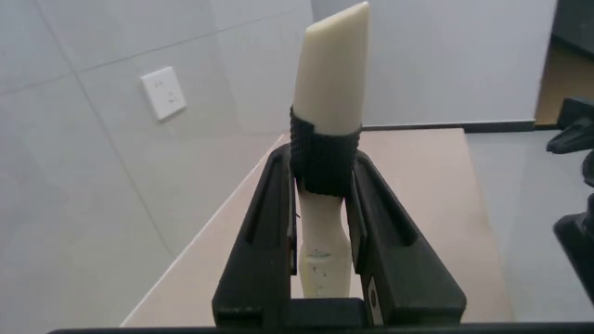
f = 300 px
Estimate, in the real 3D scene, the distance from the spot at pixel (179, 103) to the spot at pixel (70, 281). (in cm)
35.2cm.

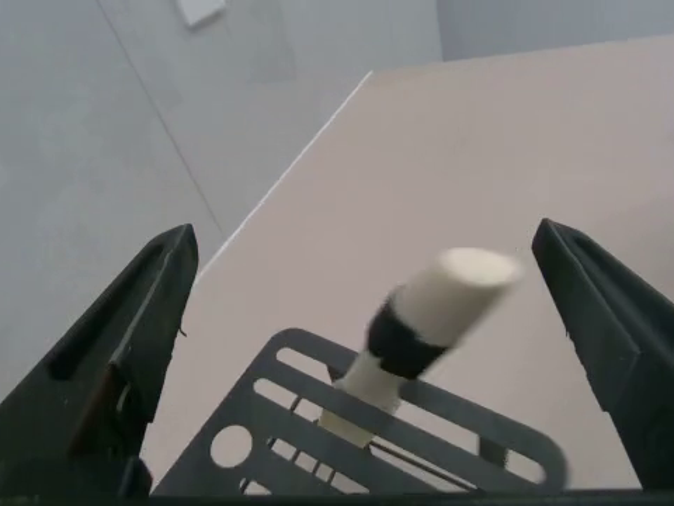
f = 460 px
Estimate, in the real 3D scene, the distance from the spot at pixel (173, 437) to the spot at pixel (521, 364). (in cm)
32.4cm.

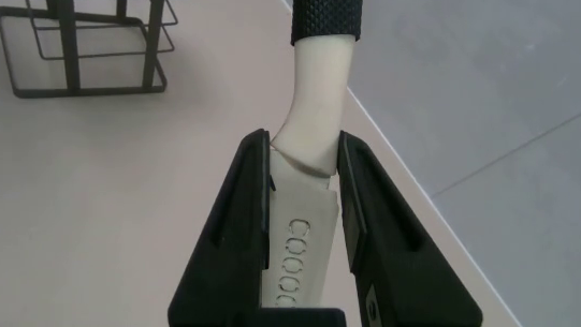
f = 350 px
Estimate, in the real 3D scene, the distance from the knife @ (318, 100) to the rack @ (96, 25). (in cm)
43.3cm.

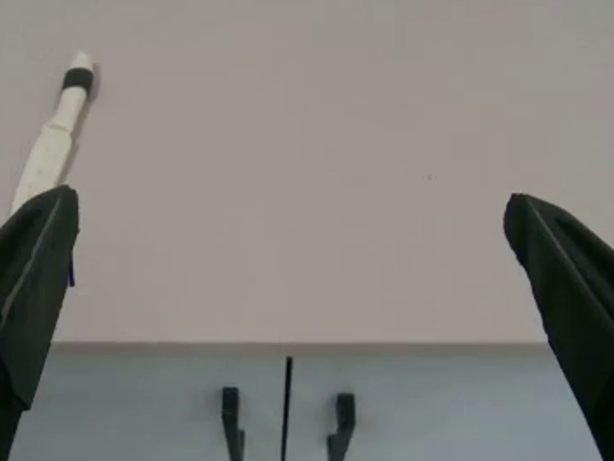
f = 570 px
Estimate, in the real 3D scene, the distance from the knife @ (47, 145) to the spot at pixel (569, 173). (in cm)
35.6cm.

